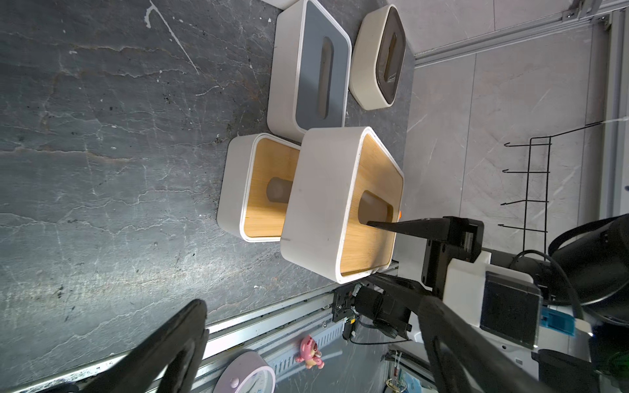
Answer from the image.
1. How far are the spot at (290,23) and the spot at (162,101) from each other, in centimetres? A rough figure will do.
20
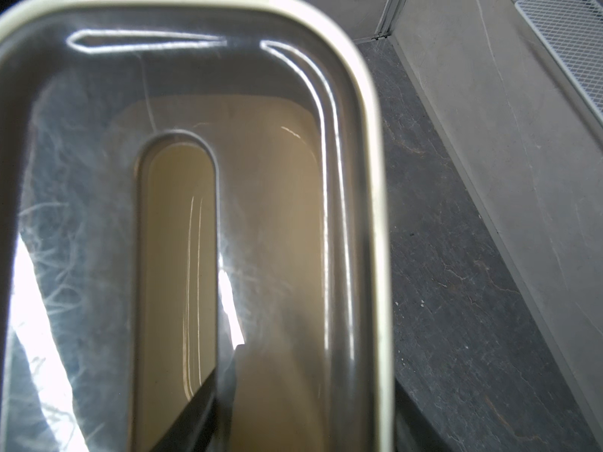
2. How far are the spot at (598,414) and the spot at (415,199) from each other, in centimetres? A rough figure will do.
49
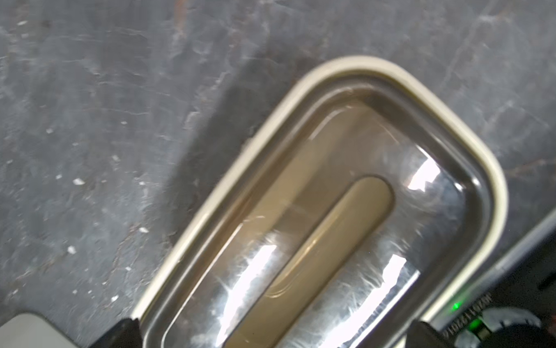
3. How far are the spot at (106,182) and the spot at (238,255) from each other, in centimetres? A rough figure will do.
13
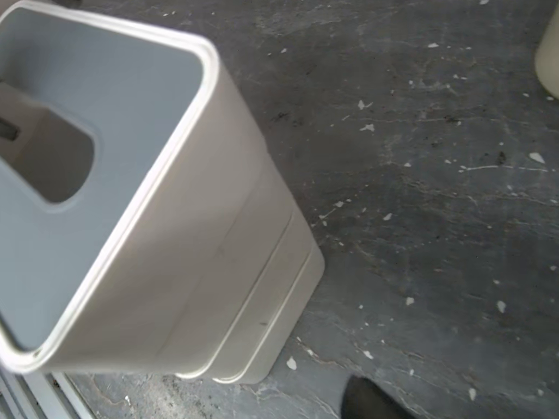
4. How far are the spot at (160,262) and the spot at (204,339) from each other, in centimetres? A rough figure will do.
8
